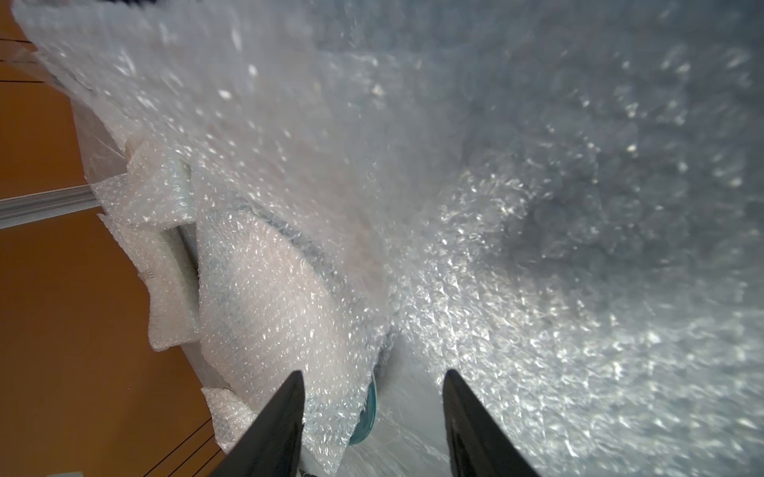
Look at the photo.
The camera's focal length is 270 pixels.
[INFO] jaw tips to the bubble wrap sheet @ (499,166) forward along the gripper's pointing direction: 40 mm
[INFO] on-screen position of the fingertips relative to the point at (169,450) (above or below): above
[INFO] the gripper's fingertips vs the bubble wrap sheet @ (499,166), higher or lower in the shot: lower
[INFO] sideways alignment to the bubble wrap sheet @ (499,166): 47 mm to the right
